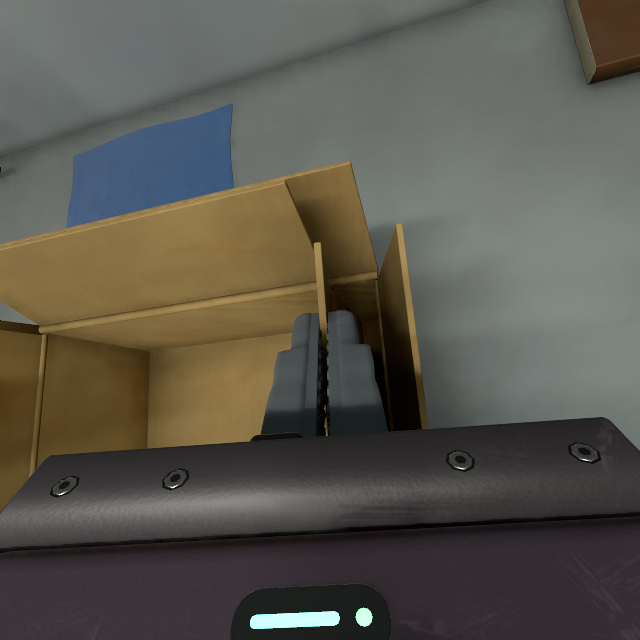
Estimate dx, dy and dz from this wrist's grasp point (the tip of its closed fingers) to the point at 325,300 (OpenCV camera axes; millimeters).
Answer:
(0, -13, -11)

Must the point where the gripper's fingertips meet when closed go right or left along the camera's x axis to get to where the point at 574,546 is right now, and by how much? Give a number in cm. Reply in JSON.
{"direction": "right", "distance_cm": 3.1}

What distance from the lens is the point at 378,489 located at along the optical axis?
64mm

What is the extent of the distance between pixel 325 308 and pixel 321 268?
0.016 meters

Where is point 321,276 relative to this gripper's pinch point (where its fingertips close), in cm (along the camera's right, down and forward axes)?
(-0.2, -2.3, -1.0)

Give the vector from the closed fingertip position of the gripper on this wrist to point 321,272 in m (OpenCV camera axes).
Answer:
(-0.002, -0.024, -0.009)

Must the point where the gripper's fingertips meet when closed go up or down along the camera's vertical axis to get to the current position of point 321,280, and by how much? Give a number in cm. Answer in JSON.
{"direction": "up", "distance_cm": 2.1}

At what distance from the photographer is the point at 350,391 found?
0.108 m

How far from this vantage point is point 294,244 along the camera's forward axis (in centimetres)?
20.0

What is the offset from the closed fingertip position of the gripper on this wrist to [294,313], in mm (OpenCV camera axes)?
(-20, -10, 111)

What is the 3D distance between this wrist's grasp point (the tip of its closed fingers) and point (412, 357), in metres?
0.038

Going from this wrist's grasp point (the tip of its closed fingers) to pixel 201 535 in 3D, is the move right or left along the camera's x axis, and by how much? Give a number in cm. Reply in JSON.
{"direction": "left", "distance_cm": 2.1}

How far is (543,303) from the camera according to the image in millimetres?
337

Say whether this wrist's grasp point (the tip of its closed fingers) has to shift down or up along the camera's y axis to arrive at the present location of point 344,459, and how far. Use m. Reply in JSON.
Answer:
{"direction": "down", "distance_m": 0.020}

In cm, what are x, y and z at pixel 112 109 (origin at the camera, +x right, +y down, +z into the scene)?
(-27.5, -27.8, 51.7)

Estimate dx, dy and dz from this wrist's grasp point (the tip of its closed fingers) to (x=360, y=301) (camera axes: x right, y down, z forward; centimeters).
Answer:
(3.0, -2.0, 15.0)

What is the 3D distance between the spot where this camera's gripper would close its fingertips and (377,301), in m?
0.097

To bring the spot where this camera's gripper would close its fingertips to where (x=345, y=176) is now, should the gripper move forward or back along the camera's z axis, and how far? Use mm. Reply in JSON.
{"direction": "forward", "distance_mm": 34}
